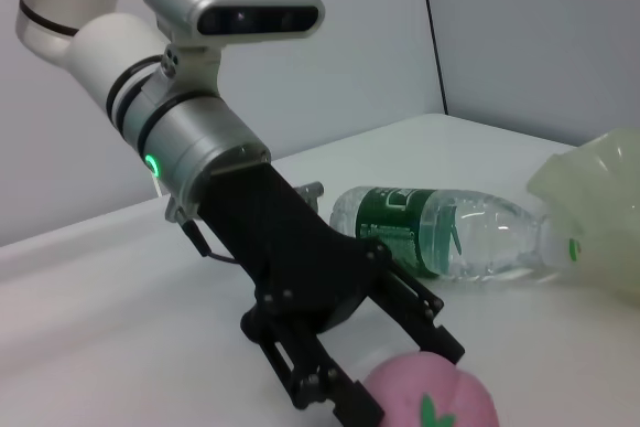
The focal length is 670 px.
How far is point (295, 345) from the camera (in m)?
0.295
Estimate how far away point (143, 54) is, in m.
0.386
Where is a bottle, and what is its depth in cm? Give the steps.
Position in the image: (456, 234)
Edges: (453, 278), (456, 190)
Size in pixels = sqrt((456 - 453)**2 + (278 - 190)**2) = 88 px
Real size ~ 6.1 cm
Distance = focal length * real size / size in pixels = 670 * 6.1 / 88 = 46.4 cm
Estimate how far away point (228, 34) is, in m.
0.331
